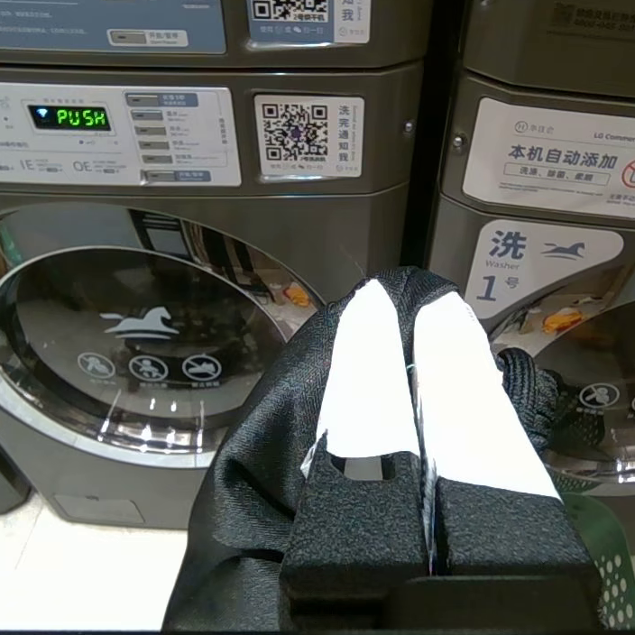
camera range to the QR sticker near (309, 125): 0.554 metres
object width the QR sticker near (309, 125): 0.097 metres
